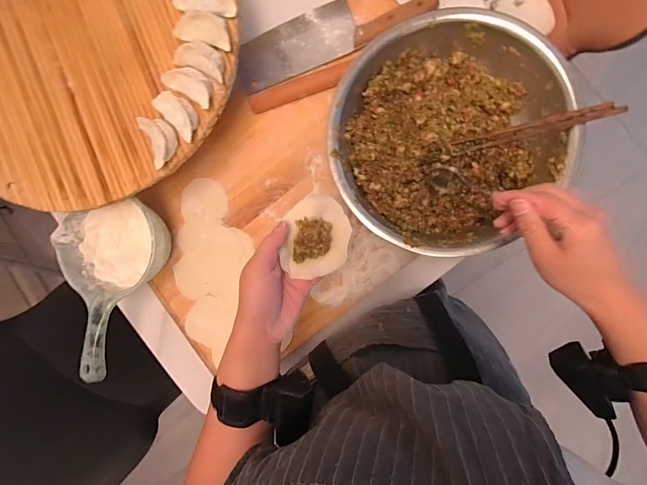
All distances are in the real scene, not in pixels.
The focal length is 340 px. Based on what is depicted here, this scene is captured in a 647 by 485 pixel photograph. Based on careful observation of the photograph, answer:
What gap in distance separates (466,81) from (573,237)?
0.27 metres

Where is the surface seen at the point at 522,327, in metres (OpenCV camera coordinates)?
(0.704, 0.301, 1.190)

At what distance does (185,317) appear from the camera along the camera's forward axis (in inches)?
21.86

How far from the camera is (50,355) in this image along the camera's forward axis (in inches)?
26.38

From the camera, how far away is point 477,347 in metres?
0.40

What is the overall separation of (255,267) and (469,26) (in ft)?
1.29

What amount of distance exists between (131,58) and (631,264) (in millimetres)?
1532

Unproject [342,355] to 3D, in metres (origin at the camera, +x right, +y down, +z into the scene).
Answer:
(0.022, 0.131, 0.388)

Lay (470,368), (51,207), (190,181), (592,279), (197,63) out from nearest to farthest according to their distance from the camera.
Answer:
(592,279)
(470,368)
(197,63)
(51,207)
(190,181)

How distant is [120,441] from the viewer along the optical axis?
1.908ft

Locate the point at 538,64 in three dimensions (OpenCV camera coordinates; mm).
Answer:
(259, -214, 404)

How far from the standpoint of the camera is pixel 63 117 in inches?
17.41

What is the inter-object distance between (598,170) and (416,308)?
1.13m

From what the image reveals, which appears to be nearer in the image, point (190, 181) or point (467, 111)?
point (467, 111)

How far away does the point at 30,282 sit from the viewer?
1.28 m

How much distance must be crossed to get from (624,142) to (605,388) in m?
1.19

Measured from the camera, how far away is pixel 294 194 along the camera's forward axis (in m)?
0.52

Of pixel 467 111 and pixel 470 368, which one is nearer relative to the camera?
pixel 470 368

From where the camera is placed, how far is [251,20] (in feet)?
1.77

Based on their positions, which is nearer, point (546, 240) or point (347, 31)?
point (546, 240)

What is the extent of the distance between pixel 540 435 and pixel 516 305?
1143 millimetres

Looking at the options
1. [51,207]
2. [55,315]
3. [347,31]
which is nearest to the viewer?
[51,207]

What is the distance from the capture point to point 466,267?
1.36 meters
